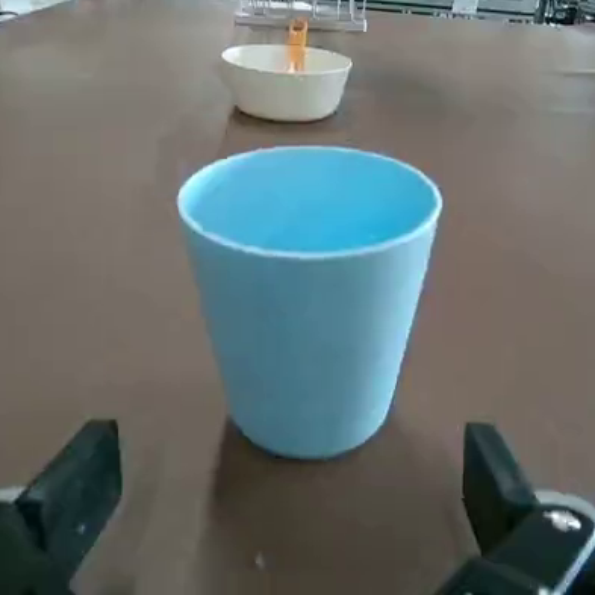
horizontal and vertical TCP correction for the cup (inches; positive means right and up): [0.2, 1.5]
